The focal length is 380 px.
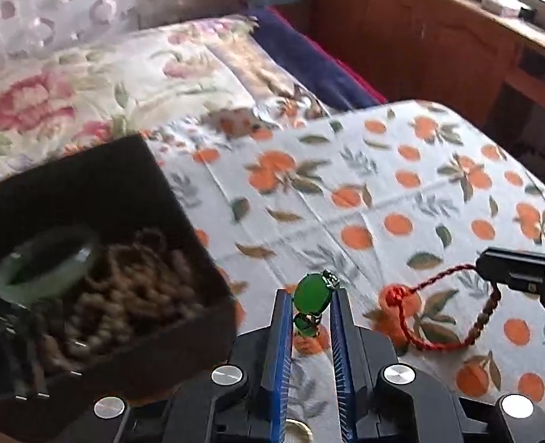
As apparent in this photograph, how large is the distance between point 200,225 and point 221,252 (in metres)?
0.026

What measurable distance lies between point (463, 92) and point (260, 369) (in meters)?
1.391

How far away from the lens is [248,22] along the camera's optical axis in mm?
1223

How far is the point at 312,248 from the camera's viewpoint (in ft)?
0.785

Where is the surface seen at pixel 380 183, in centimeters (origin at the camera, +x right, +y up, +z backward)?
(8.3, 2.9, -28.6)

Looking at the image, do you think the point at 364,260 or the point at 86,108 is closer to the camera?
the point at 364,260

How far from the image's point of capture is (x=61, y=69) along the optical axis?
3.096 ft

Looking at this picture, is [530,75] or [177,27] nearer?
[530,75]

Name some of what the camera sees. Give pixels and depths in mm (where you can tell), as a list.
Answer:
- green pendant [311, 296]: 123 mm
- gold ring [294, 436]
- black jewelry box [88, 345]: 167 mm
- jade bangle [47, 263]

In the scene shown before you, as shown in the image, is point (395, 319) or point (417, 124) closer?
point (395, 319)

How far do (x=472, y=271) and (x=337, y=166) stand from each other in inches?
5.14

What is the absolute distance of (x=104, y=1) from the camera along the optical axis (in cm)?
156.3

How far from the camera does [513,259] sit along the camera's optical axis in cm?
18.1

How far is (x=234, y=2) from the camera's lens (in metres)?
1.888

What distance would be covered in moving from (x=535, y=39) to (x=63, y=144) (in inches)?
52.34

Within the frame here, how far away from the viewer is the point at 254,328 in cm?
20.0

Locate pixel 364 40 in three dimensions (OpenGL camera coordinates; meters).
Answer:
(0.387, 0.791, -1.504)

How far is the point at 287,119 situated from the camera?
784 millimetres
